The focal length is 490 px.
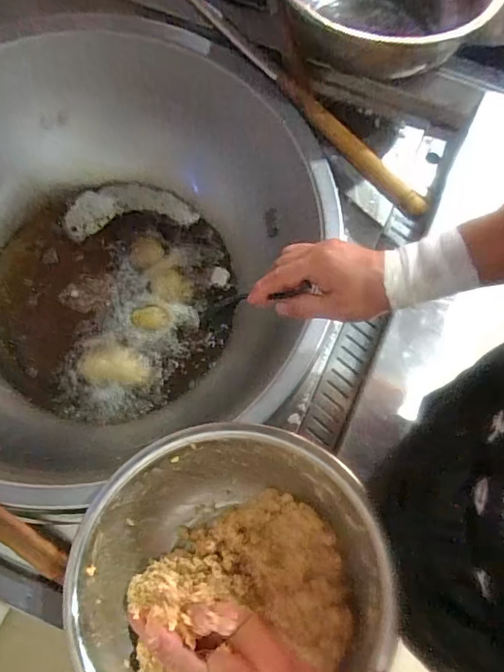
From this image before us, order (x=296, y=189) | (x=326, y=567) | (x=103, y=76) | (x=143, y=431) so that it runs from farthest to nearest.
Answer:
(x=103, y=76) → (x=296, y=189) → (x=143, y=431) → (x=326, y=567)

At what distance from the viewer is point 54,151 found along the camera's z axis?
989 millimetres

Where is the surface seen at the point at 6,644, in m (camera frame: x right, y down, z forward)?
(-0.750, 0.939, 1.312)

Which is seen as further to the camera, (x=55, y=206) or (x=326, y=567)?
(x=55, y=206)

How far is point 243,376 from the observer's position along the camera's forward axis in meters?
0.764

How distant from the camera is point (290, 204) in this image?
2.851 feet

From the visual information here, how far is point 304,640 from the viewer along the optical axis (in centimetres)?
48.9

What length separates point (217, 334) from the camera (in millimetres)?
902

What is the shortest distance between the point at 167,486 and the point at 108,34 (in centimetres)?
75.2

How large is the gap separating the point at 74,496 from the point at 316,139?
2.090 feet

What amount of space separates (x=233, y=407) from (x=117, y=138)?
0.544 metres

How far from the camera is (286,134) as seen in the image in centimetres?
84.2

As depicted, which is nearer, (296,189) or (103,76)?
(296,189)

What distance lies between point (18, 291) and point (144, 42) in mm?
466

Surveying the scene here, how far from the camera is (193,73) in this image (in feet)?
2.972

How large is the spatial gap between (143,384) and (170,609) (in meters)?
0.518

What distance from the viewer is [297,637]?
490 mm

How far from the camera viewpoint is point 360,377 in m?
0.749

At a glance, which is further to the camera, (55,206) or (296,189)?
(55,206)

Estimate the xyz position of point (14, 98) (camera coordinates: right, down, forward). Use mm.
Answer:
(-403, -378, 946)

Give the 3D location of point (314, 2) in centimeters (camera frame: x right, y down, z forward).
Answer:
(10.2, -51.8, 95.6)

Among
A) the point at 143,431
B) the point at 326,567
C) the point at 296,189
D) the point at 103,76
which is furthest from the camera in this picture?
the point at 103,76

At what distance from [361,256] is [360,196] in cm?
38.4
